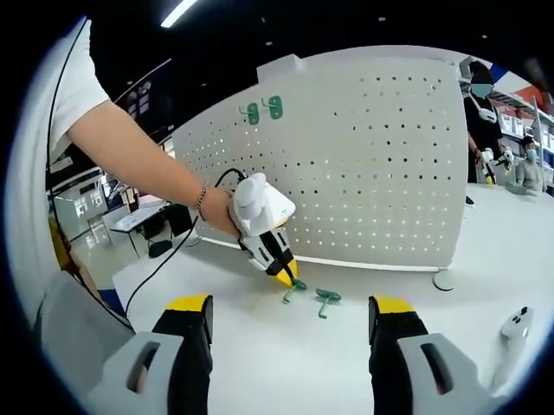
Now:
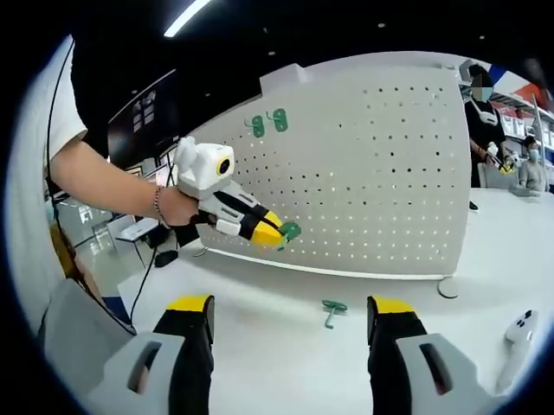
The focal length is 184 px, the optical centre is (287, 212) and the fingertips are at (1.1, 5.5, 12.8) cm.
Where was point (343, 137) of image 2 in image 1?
[338, 125]
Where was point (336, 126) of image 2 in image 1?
[331, 114]
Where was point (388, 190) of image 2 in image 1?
[383, 180]
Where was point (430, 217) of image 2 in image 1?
[426, 208]
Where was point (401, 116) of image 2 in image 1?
[398, 105]
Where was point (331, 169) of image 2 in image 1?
[326, 156]
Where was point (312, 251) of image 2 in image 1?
[306, 239]
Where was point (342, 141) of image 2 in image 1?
[337, 129]
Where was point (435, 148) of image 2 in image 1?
[432, 138]
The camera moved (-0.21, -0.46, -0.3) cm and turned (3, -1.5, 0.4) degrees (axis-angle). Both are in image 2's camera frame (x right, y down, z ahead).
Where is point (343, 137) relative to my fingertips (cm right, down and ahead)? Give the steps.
Match in image 1: (338, 125)
Lens distortion: too large to triangulate
Estimated depth ≈ 26.4 cm
Right of the camera ≈ 8.9 cm
Down from the camera ≈ -11.9 cm
Offset = (right, down, depth) - fingertips = (8.9, -11.9, 26.4) - (1.1, 5.5, 12.8) = (7.8, -17.4, 13.6) cm
Between the fingers? no
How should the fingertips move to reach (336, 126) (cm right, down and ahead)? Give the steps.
Match in image 1: (331, 114)
Lens distortion: too large to triangulate
Estimated depth ≈ 26.3 cm
Right of the camera ≈ 7.8 cm
Down from the camera ≈ -13.7 cm
Offset = (right, down, depth) - fingertips = (7.8, -13.7, 26.3) - (1.1, 5.5, 12.8) = (6.7, -19.2, 13.5) cm
Between the fingers? no
